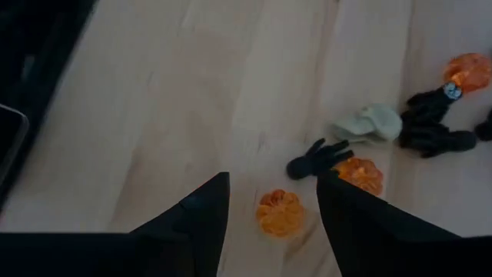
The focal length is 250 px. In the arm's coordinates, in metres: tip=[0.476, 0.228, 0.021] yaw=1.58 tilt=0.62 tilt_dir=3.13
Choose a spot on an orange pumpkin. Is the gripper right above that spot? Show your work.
Orange pumpkin: pixel (280, 213)
Where the gripper would land: (265, 186)
Gap right in the image ≈ 0.007 m
Gap up in the image ≈ -0.013 m
Image right, in the arm's axes = (cos(yaw), sin(yaw)) = (cos(1.58), sin(1.58)) = (-0.009, 1.000)
Image up, in the arm's axes = (-sin(yaw), cos(yaw)) = (-1.000, -0.009)
Move = gap right × image right + gap up × image up = 0.007 × (-0.009, 1.000) + (-0.013) × (-1.000, -0.009) = (0.013, 0.007) m
Target = tip + move = (0.476, 0.228) + (0.013, 0.007) = (0.489, 0.235) m
Distance to move = √(0.013² + 0.007²) = 0.015 m
Lined up (within 0.02 m)? 0.015 < 0.02, so yes
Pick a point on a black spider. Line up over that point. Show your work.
Black spider: pixel (318, 160)
Where the gripper would land: (265, 186)
Gap right in the image ≈ 0.026 m
Gap up in the image ≈ 0.013 m
Image right, in the arm's axes = (cos(yaw), sin(yaw)) = (cos(1.58), sin(1.58)) = (-0.009, 1.000)
Image up, in the arm's axes = (-sin(yaw), cos(yaw)) = (-1.000, -0.009)
Move = gap right × image right + gap up × image up = 0.026 × (-0.009, 1.000) + 0.013 × (-1.000, -0.009) = (-0.013, 0.026) m
Target = tip + move = (0.476, 0.228) + (-0.013, 0.026) = (0.463, 0.254) m
Distance to move = √((-0.013)² + 0.026²) = 0.029 m
Lined up already (within 0.02 m)? 0.029 ≥ 0.02, so no
